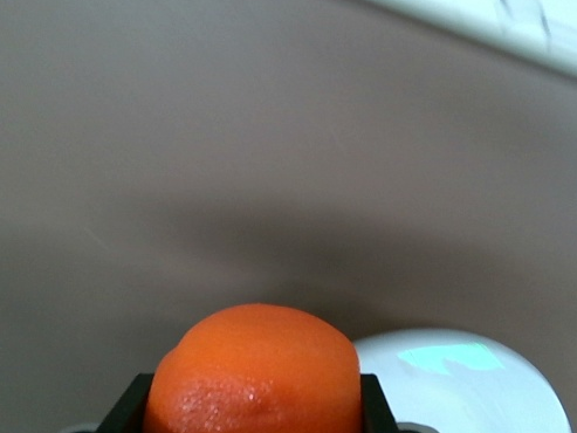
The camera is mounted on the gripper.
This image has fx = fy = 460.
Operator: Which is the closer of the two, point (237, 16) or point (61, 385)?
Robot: Point (237, 16)
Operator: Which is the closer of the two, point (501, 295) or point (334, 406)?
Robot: Point (334, 406)
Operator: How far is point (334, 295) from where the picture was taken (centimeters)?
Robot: 28.8 cm
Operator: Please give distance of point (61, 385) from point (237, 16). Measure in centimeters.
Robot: 24.8 cm
